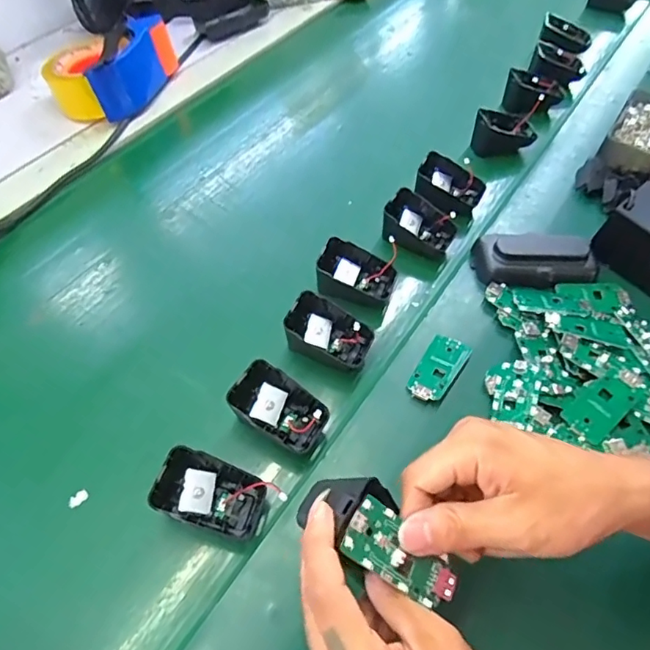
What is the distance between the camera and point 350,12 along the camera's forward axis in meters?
0.845

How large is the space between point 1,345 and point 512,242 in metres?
0.504

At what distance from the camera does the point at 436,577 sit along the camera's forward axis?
0.266m

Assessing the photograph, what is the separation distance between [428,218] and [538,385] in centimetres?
19.9

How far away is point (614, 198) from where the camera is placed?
521mm

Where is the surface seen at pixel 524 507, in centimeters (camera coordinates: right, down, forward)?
(9.8, 9.0, 25.5)

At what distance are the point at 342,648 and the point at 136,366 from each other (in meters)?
0.423

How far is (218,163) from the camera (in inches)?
22.59

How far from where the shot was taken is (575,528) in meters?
0.250

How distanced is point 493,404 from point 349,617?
21.3 cm

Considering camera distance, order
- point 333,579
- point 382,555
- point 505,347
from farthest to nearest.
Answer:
1. point 505,347
2. point 382,555
3. point 333,579

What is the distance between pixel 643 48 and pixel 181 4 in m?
0.664

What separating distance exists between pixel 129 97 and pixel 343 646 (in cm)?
62.9

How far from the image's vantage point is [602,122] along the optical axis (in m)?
0.628

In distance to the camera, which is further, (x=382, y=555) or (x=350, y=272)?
(x=350, y=272)

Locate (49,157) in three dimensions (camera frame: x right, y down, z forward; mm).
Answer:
(-307, -187, 578)

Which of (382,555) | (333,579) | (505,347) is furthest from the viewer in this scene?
(505,347)

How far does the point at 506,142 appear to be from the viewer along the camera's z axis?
0.569m

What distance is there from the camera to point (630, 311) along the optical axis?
45.2cm

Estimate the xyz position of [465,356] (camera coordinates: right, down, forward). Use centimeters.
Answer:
(11.3, 2.5, 41.8)

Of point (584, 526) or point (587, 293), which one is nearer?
point (584, 526)

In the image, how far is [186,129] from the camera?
0.698 m

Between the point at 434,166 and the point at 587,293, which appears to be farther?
the point at 434,166
